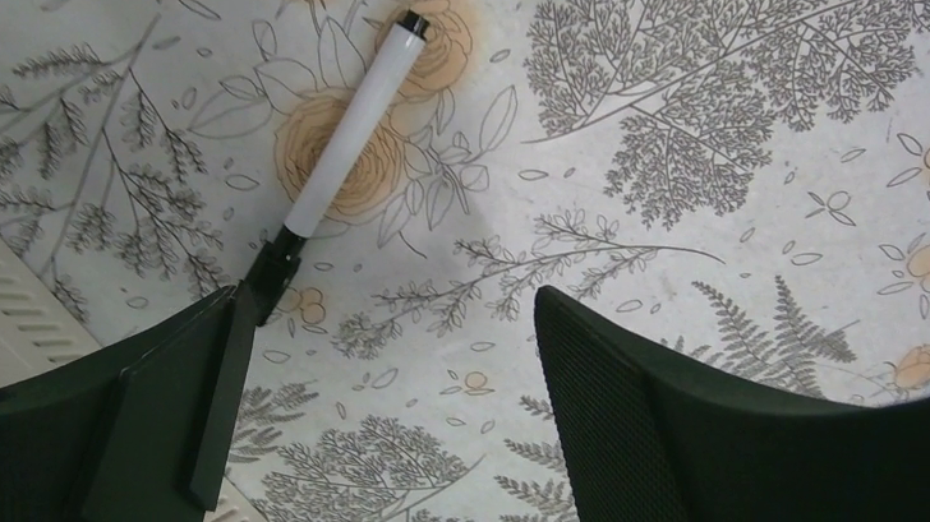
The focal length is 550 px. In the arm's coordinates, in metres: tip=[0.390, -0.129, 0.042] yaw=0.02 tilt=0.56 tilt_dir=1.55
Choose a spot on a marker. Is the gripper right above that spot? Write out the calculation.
Marker: pixel (275, 267)
Spot straight below the gripper: (391, 251)
Gap right in the image ≈ -0.035 m
Gap up in the image ≈ 0.000 m
Image right, in the arm's axes = (cos(yaw), sin(yaw)) = (cos(0.02), sin(0.02)) = (1.000, 0.020)
Image up, in the arm's axes = (-sin(yaw), cos(yaw)) = (-0.020, 1.000)
Move = gap right × image right + gap up × image up = -0.035 × (1.000, 0.020) + 0.000 × (-0.020, 1.000) = (-0.035, -0.001) m
New position = tip + move = (0.390, -0.129) + (-0.035, -0.001) = (0.355, -0.130) m
Distance to move = √((-0.035)² + (-0.001)²) = 0.035 m
Lined up (within 0.02 m)? 0.035 ≥ 0.02, so no
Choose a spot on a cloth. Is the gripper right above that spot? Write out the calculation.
Cloth: pixel (654, 146)
Spot straight below the gripper: (391, 251)
Gap right in the image ≈ 0.081 m
Gap up in the image ≈ 0.034 m
Image right, in the arm's axes = (cos(yaw), sin(yaw)) = (cos(0.02), sin(0.02)) = (1.000, 0.020)
Image up, in the arm's axes = (-sin(yaw), cos(yaw)) = (-0.020, 1.000)
Move = gap right × image right + gap up × image up = 0.081 × (1.000, 0.020) + 0.034 × (-0.020, 1.000) = (0.080, 0.036) m
New position = tip + move = (0.390, -0.129) + (0.080, 0.036) = (0.470, -0.093) m
Distance to move = √(0.080² + 0.036²) = 0.088 m
Lined up (within 0.02 m)? 0.088 ≥ 0.02, so no
